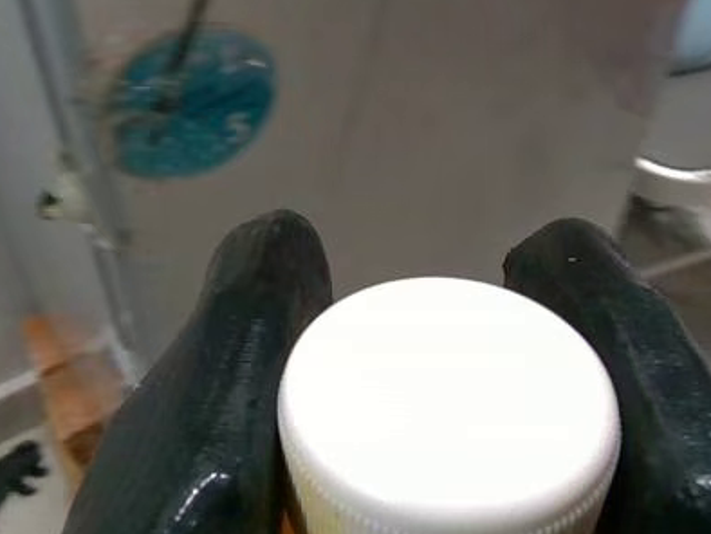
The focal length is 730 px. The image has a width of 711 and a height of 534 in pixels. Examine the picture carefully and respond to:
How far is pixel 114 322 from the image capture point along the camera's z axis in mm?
393

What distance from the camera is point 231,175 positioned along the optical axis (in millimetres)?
330

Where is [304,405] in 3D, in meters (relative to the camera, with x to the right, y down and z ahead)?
(-0.004, 0.011, 0.062)

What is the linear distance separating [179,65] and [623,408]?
0.819 feet

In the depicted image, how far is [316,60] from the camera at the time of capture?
320mm

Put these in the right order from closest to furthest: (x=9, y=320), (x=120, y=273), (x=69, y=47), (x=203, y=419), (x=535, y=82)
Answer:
1. (x=203, y=419)
2. (x=69, y=47)
3. (x=120, y=273)
4. (x=535, y=82)
5. (x=9, y=320)

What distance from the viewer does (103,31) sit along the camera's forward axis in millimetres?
253

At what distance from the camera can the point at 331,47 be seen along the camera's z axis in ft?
1.05

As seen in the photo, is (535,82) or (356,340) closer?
(356,340)

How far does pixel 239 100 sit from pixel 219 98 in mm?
10

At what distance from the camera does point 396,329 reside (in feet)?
0.22

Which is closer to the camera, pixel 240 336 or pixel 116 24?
pixel 240 336

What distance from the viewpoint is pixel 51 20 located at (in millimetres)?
244

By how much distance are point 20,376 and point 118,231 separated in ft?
2.42

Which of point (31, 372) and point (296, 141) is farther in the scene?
point (31, 372)

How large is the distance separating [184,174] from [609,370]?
0.27m

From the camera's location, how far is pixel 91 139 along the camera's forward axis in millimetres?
278

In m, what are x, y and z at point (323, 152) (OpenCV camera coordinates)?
(-0.016, -0.057, 0.357)

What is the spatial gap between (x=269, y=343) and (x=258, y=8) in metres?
0.24

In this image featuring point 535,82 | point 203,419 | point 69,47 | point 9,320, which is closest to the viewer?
point 203,419

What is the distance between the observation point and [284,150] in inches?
13.39

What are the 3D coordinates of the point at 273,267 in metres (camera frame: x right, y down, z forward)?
(-0.009, 0.000, 0.078)

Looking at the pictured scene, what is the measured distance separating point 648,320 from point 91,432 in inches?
31.69
